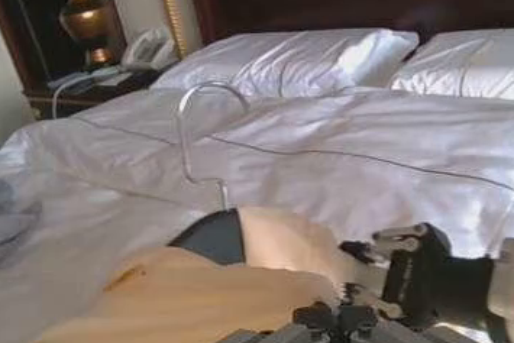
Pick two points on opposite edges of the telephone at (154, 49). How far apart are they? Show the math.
True size ≈ 22.2 cm
Opposite edges: (121, 58), (175, 44)
Size in the image = √((175 - 121)² + (58 - 44)²) = 56 px
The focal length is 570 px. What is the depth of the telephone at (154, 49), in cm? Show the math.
Distance = focal length · true size / size in the image = 570 · 22.2 / 56 = 226.0 cm
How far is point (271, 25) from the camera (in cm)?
211.6
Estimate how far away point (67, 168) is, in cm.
139.5
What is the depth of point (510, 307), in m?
0.350
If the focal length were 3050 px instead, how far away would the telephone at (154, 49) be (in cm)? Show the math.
Distance = focal length · true size / size in the image = 3050 · 22.2 / 56 = 1209.1 cm
